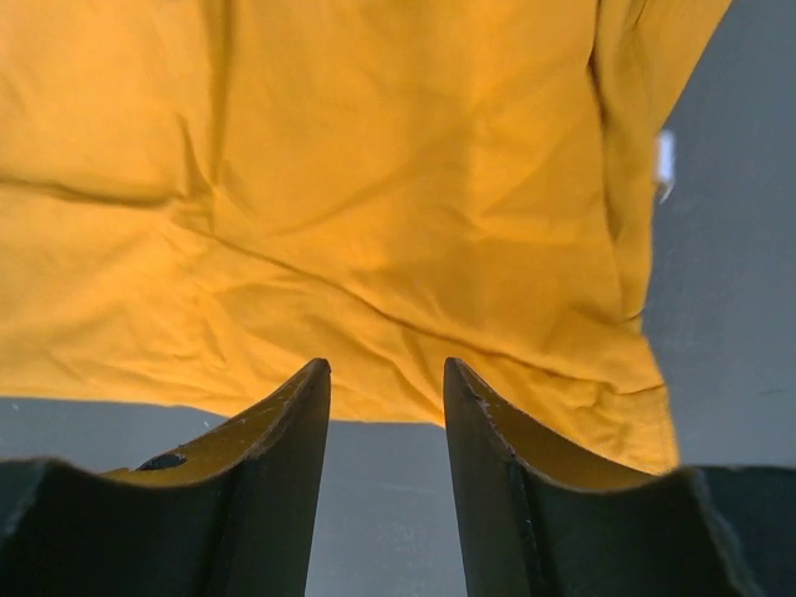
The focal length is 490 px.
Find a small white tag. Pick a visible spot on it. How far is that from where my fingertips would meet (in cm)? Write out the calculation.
Where the fingertips would meet: at (385, 368), depth: about 14.9 cm
Small white tag: at (664, 174), depth: about 17.7 cm
Ahead = object depth - fingertip depth = 17.7 - 14.9 = 2.8 cm
Right of the fingertips: about 10.2 cm
Down from the fingertips: about -6.7 cm
Distance = sqrt(ahead^2 + right^2 + down^2) = sqrt(2.8^2 + 10.2^2 + (-6.7)^2) = 12.5 cm
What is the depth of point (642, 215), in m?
0.172
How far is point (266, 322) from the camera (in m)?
0.214
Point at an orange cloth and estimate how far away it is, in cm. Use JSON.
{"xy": [253, 187], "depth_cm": 20.0}
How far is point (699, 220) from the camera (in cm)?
18.1
